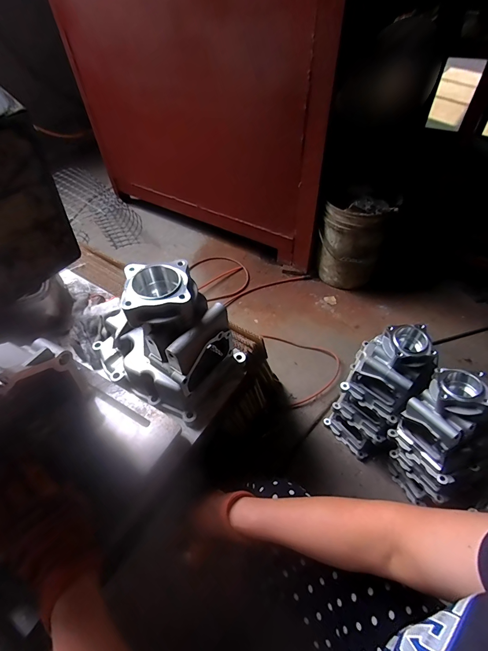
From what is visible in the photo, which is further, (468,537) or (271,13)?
(271,13)

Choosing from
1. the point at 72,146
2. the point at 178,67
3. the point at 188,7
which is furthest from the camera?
the point at 72,146

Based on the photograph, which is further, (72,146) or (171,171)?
(72,146)

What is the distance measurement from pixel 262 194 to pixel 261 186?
0.115ft

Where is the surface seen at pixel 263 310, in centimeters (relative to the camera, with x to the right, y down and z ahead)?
(8.4, -6.5, 141.8)

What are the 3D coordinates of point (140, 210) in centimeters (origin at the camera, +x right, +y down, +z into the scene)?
(-59.2, -65.7, 184.6)

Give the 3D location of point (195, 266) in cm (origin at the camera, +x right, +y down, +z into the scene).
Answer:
(-23.4, -28.4, 154.7)

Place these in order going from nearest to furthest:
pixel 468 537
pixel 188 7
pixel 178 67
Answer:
1. pixel 468 537
2. pixel 188 7
3. pixel 178 67

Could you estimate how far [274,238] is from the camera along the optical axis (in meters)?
1.507

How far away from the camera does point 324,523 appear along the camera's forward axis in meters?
0.387

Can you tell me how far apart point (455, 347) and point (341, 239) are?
62.8 cm

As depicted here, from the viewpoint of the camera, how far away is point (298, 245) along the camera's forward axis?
145.1 cm

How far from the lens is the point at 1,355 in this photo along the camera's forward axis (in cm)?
35.5

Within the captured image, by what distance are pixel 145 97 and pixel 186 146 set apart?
0.847 feet

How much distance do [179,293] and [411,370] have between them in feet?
1.867

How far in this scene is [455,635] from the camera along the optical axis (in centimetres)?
21.7

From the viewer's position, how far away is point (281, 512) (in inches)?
16.40

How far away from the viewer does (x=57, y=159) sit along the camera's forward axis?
223.9 cm

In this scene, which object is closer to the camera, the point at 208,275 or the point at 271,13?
the point at 271,13

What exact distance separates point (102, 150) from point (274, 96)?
109.3 centimetres

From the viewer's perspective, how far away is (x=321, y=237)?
1355 millimetres

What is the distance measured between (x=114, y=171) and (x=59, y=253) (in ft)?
6.060

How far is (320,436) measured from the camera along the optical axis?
3.353 feet
